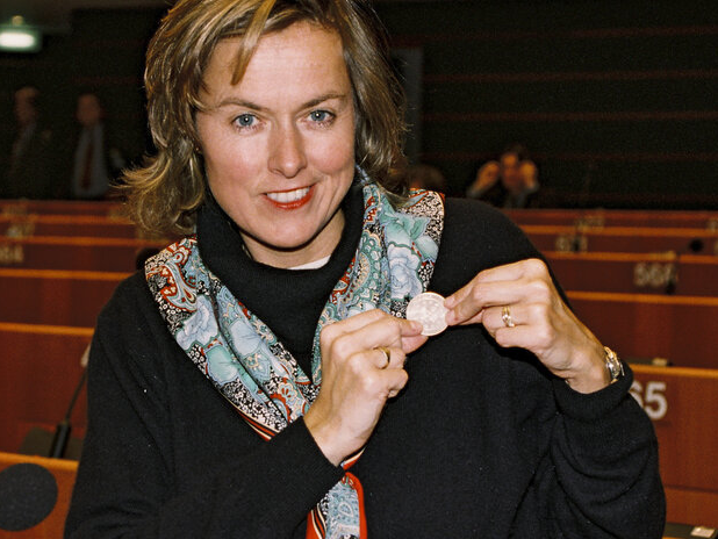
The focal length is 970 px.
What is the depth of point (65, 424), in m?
2.35
